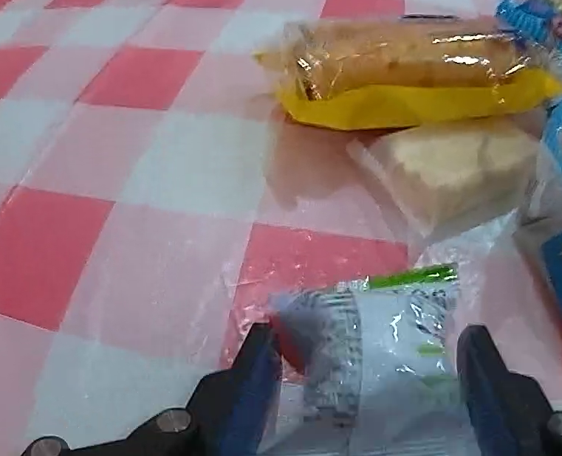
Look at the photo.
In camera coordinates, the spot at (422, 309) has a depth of 114 mm.
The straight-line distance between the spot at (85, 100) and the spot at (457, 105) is 173 mm.
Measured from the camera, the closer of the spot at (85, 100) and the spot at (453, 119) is the spot at (453, 119).
